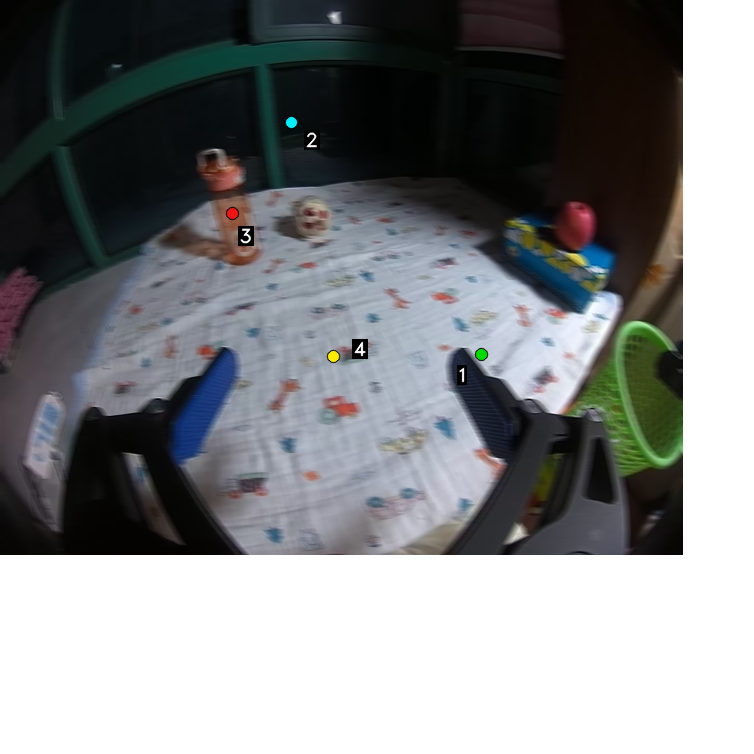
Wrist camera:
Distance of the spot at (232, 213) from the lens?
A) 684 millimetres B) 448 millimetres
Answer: B
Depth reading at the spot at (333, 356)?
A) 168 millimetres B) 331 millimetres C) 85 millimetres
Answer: B
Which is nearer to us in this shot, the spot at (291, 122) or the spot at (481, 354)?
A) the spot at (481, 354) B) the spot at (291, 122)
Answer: A
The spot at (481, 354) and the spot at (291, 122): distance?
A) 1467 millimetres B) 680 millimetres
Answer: B
